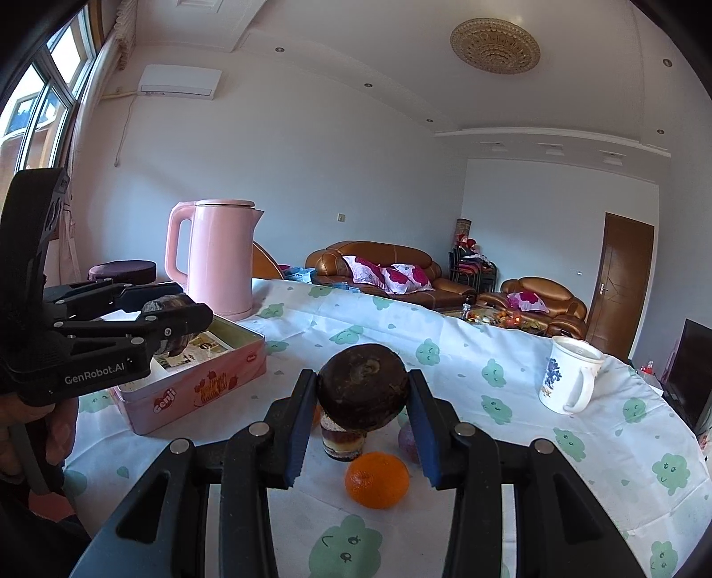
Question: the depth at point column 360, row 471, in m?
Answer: 0.167 metres.

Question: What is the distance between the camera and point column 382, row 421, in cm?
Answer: 10.0 centimetres.

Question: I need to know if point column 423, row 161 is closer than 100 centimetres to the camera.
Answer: Nope.

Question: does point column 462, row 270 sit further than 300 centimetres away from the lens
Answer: Yep.

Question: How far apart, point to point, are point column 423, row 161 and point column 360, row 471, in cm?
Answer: 423.9 centimetres.

